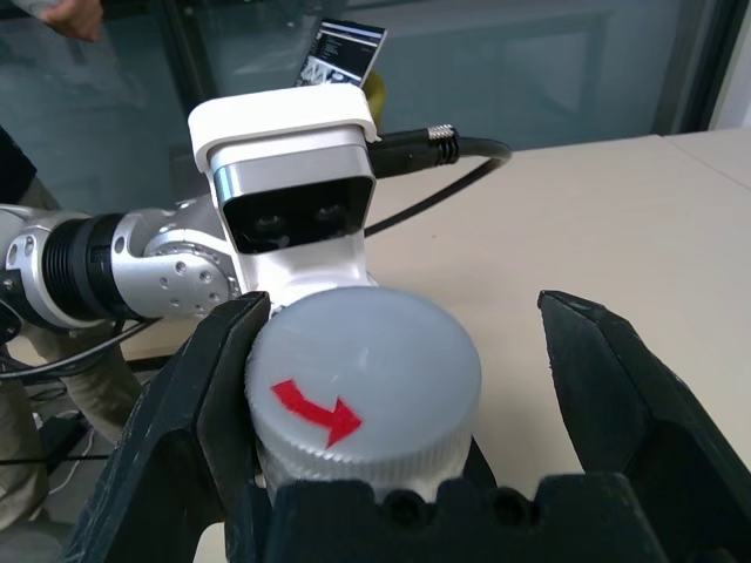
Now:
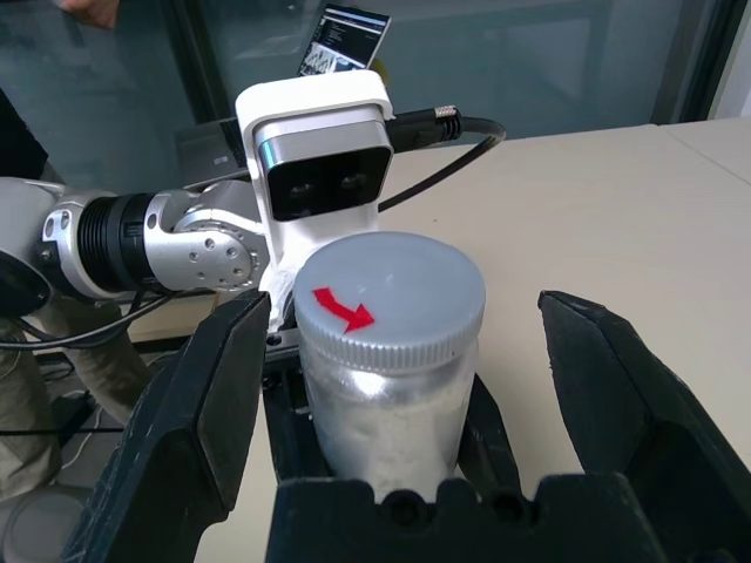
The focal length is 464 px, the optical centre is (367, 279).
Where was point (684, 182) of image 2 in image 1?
[689, 193]
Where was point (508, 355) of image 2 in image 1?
[510, 377]
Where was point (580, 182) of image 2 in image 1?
[581, 194]
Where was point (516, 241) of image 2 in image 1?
[517, 255]
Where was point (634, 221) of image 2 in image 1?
[638, 233]
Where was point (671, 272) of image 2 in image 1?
[679, 287]
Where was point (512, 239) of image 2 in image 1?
[512, 254]
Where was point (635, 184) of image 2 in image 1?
[638, 196]
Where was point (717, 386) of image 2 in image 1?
[734, 409]
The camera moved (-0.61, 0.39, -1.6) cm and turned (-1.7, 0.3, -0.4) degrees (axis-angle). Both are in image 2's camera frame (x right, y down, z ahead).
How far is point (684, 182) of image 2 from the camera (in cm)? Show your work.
Same point in image 1: (689, 193)
Lens distortion: small
Corrected for the turn = (689, 193) rotated by (1.7, -0.3, 0.4) degrees = (688, 181)
Shift in x = 688 - 684 = 4 px, too small to triangulate
Depth by eye ≈ 56.8 cm
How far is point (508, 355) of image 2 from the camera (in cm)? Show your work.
Same point in image 1: (510, 377)
Lens distortion: small
Corrected for the turn = (510, 377) rotated by (1.7, -0.3, 0.4) degrees = (506, 364)
Shift in y = 364 - 355 = 9 px, too small to triangulate
Depth by eye ≈ 36.2 cm
